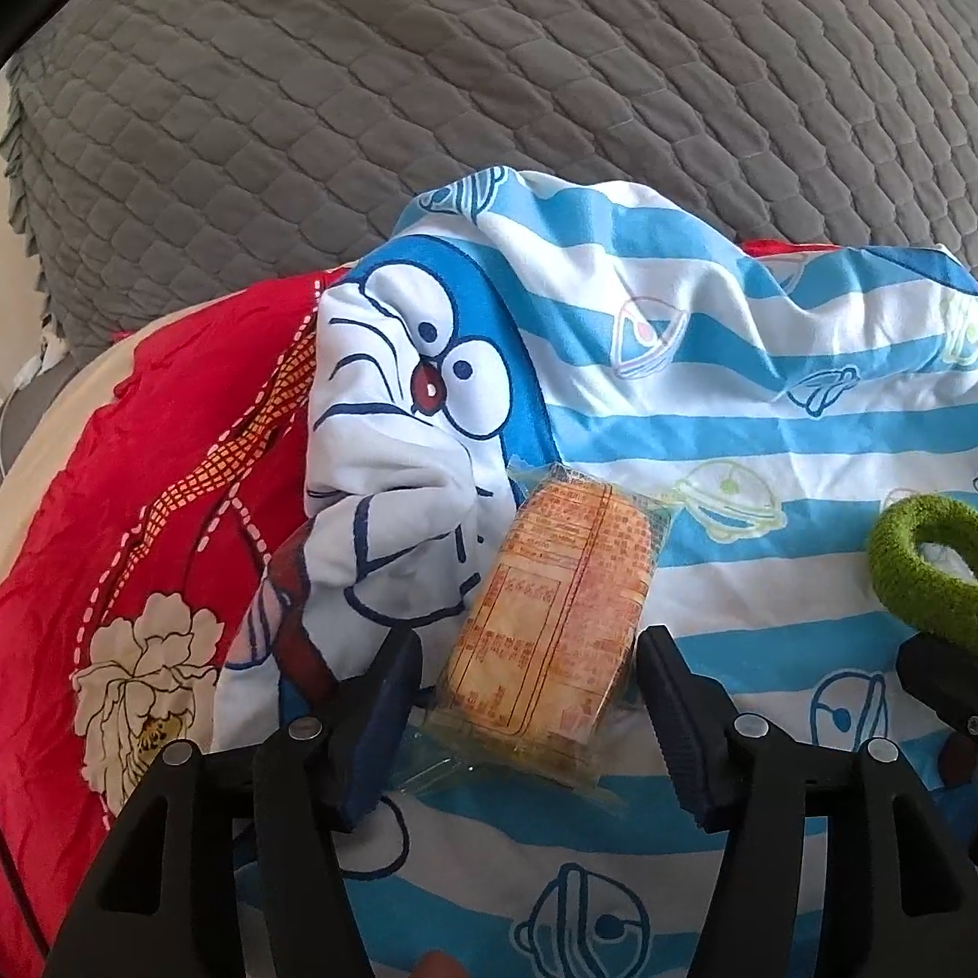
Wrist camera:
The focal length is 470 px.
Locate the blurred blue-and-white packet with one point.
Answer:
not found
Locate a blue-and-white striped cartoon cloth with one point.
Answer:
x=691, y=422
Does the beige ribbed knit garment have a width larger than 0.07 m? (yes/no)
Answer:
beige ribbed knit garment not visible
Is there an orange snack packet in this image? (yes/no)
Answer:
yes
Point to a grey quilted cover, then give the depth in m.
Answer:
x=541, y=129, 0.281 m
